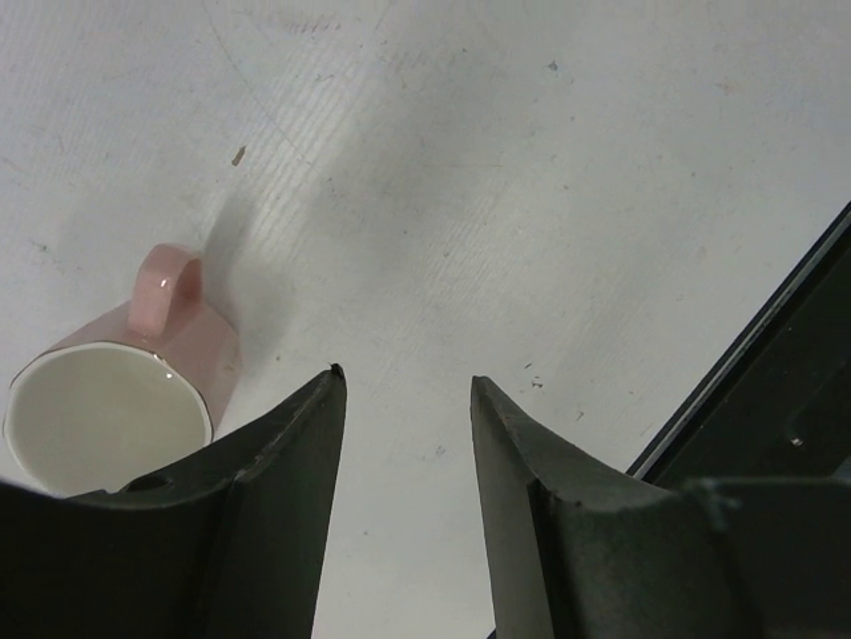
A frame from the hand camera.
Suppose the picture is drawn on a screen starting at its bottom row. Which shows up first, the handle or the pink faceted mug?
The pink faceted mug
Turn the image a quarter turn anticlockwise: which of the pink faceted mug or the handle is then nearer the right-hand edge?
The pink faceted mug
If the gripper's shell got scuffed by the handle, which side, right or left in the camera's view, would the scuff most likely be on?
Left
